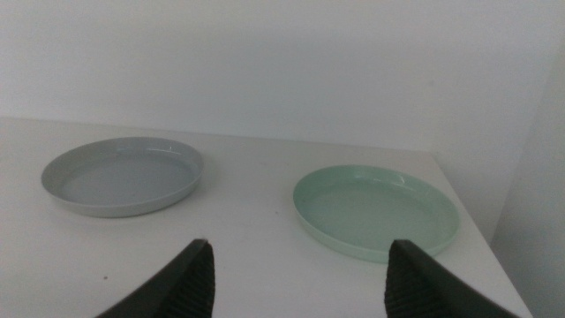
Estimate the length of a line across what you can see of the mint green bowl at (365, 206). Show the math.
Real size ≈ 17.9 cm
Edges: (293, 198), (457, 230)
Size in pixels = √((457 - 293)² + (230 - 198)²) = 167 px
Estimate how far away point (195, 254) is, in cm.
10.2
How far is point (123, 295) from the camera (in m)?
0.33
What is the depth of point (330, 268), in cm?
37.4
